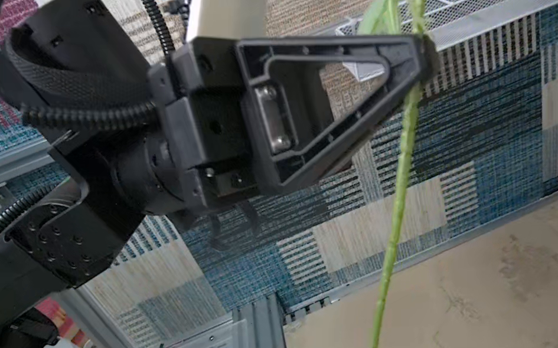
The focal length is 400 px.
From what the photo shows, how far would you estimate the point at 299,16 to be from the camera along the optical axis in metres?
0.585

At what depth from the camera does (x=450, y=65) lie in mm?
636

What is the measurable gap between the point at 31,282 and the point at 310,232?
492 mm

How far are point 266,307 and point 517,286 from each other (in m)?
0.444

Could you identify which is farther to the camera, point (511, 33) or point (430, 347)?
point (511, 33)

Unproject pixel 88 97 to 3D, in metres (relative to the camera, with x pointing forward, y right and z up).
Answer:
(0.231, -0.099, 0.037)

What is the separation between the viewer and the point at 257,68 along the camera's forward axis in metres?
0.199

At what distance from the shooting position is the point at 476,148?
702mm

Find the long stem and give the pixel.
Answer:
[391, 249]

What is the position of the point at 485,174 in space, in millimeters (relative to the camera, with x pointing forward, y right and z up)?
(726, 400, -2)

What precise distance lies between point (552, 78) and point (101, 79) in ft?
2.402

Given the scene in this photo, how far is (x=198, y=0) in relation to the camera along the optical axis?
20.8cm

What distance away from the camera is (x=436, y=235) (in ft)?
2.518

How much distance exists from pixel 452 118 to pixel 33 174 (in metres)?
0.664

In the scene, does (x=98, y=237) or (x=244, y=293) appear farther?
(x=244, y=293)

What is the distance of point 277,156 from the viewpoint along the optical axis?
19.8 cm

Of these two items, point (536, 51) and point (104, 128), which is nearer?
point (104, 128)

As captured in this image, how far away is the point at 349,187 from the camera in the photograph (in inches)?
27.94
